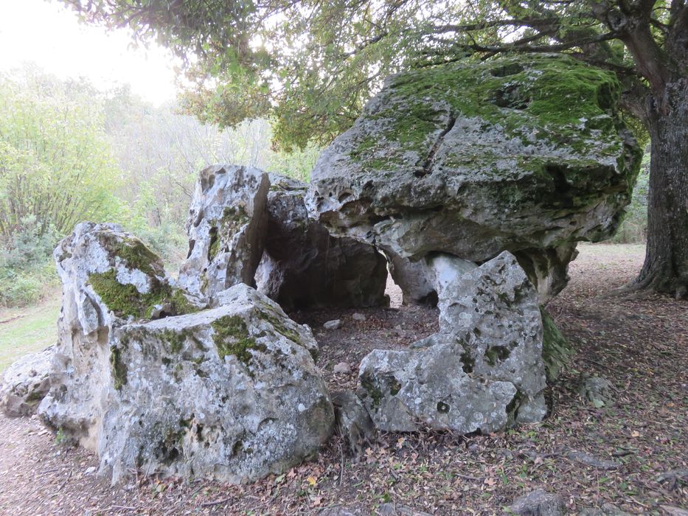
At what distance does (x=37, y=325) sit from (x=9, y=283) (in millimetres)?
2995

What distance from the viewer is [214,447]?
297cm

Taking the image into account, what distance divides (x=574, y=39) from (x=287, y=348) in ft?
22.1

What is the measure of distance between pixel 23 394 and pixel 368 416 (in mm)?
4310

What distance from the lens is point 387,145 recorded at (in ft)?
13.8

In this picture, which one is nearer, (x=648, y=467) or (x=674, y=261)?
(x=648, y=467)

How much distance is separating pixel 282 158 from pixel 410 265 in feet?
41.0

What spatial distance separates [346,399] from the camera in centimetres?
339

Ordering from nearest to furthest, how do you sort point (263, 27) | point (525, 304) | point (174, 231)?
point (525, 304) → point (263, 27) → point (174, 231)

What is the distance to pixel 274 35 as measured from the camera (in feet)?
22.6

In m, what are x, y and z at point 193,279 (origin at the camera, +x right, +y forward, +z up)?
(-1.94, 5.39, -0.28)

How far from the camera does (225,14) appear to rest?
4383 mm

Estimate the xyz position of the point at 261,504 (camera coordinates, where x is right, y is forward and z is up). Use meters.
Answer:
(-0.53, 2.67, -1.58)

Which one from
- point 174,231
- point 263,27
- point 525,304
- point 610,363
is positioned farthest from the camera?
point 174,231

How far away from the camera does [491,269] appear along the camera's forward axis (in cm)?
362

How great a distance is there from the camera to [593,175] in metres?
3.34

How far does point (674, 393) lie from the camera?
11.6 feet

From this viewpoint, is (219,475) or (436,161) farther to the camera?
(436,161)

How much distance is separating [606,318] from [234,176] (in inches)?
209

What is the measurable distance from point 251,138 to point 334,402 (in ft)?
54.3

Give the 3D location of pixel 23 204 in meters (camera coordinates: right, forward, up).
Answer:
(-9.82, 12.84, 1.64)

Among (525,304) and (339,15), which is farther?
(339,15)

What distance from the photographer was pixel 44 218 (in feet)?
43.5
